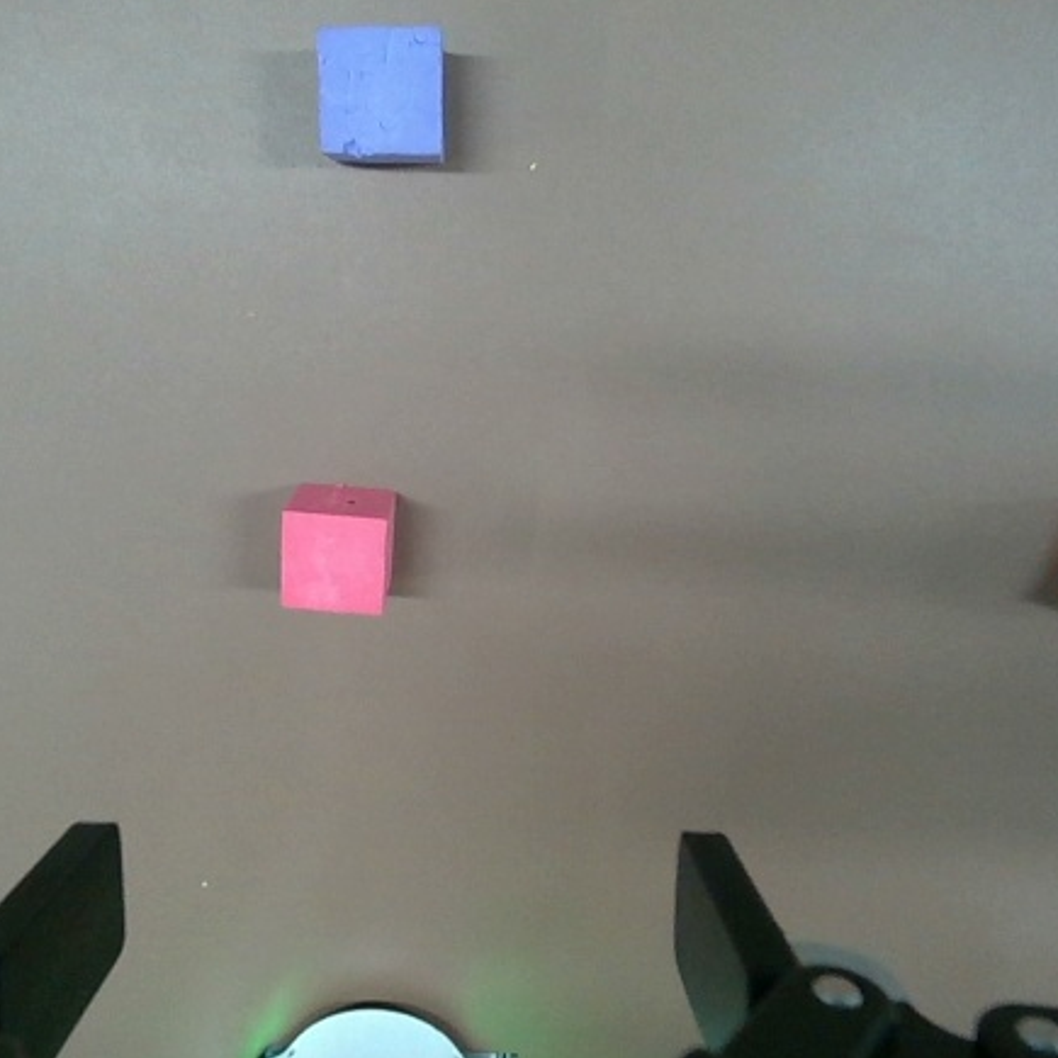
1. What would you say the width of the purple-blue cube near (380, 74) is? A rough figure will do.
Width-wise, the purple-blue cube near (380, 74) comes in at 0.06 m.
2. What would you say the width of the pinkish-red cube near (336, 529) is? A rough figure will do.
Width-wise, the pinkish-red cube near (336, 529) comes in at 0.06 m.
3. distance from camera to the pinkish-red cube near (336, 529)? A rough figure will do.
Relative to the camera, the pinkish-red cube near (336, 529) sits at a depth of 0.53 m.
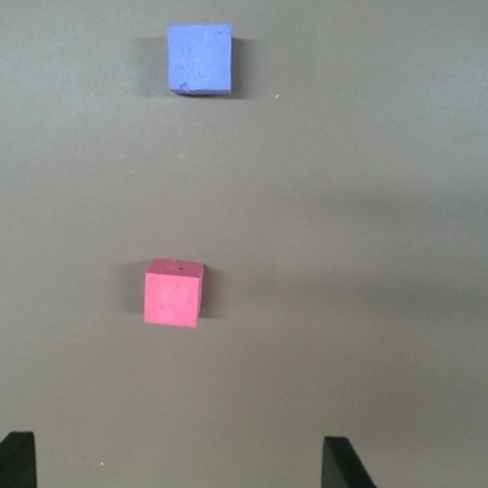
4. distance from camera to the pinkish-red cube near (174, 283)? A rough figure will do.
Relative to the camera, the pinkish-red cube near (174, 283) sits at a depth of 0.54 m.
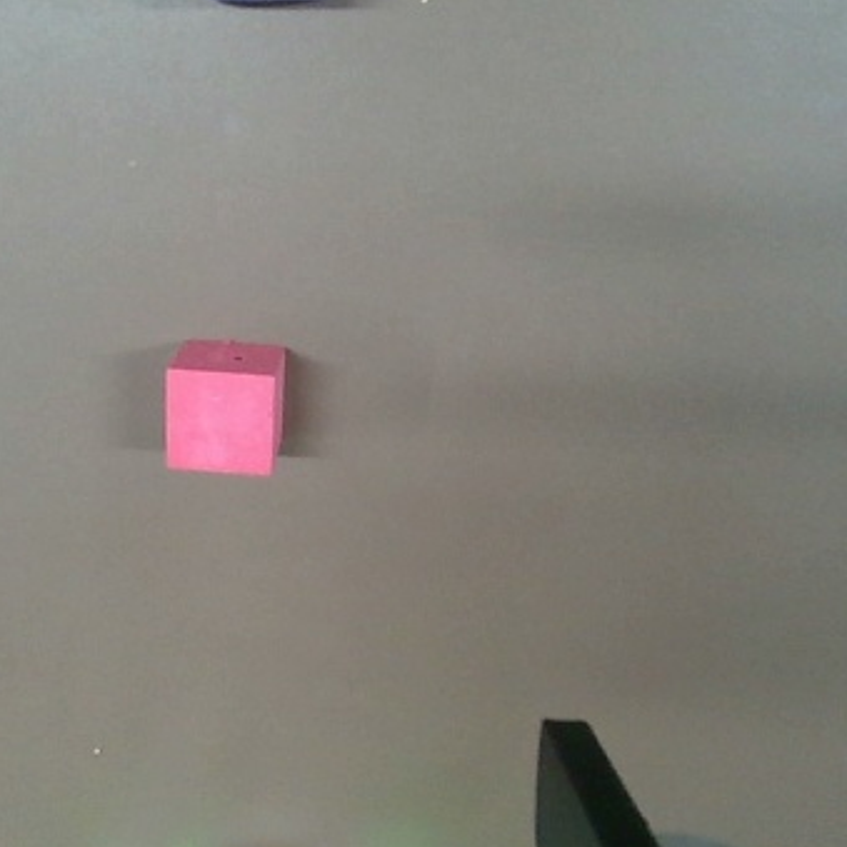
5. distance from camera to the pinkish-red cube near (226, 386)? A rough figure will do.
Relative to the camera, the pinkish-red cube near (226, 386) sits at a depth of 0.53 m.
